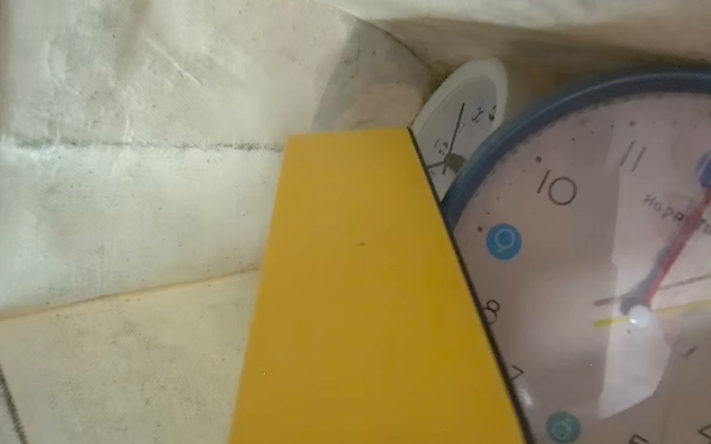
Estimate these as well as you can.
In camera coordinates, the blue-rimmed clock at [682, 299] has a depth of 124 mm.
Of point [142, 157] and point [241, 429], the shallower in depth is point [241, 429].
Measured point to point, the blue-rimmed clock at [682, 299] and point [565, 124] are 54 mm apart.
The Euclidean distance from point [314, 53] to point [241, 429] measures 147 mm.
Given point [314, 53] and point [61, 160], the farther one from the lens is point [314, 53].
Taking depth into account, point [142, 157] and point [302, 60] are 66 mm apart.
